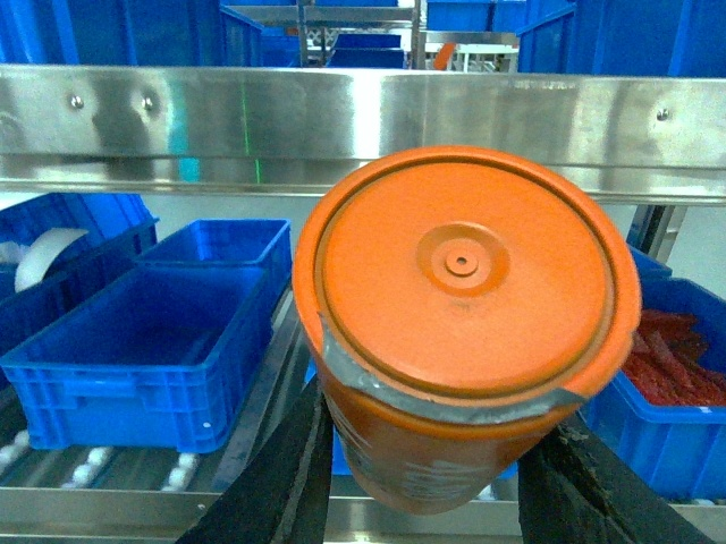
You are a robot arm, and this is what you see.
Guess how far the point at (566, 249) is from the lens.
roughly 6.5 cm
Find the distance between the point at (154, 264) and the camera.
roughly 103.6 cm
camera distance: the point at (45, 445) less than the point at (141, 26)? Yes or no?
no
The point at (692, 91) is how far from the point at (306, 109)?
roughly 28.6 cm
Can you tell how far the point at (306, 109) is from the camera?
roughly 34.4 cm
